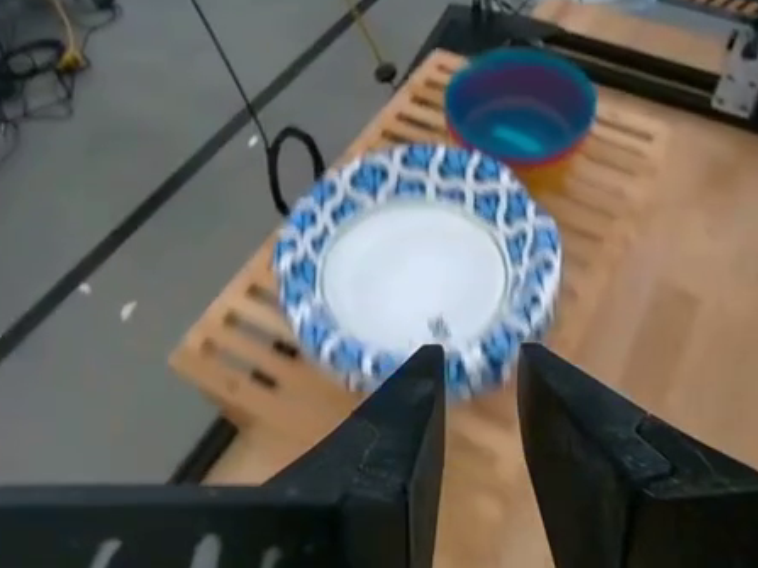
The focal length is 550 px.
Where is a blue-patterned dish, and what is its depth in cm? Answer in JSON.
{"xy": [419, 248], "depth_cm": 38.9}
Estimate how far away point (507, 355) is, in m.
0.323
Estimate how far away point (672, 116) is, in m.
0.732
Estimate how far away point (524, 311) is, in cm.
33.3
